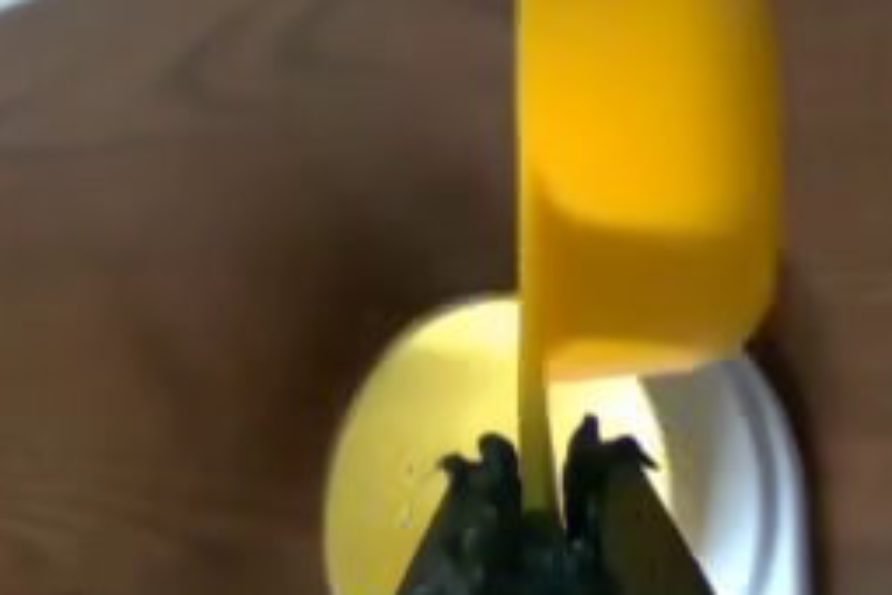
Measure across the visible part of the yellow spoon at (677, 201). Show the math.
True size ~ 2.5 cm
Endpoints: (519, 201), (778, 201)
Size in pixels = 778 - 519 = 259 px
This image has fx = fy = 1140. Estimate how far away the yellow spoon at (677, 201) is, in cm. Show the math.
Distance = focal length * true size / size in pixels = 1140 * 2.5 / 259 = 11.0 cm
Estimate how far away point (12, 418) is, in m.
0.598
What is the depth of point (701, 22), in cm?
10.9
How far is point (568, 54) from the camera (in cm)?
10.6
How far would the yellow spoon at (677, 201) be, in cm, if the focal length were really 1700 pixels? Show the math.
Distance = focal length * true size / size in pixels = 1700 * 2.5 / 259 = 16.4 cm
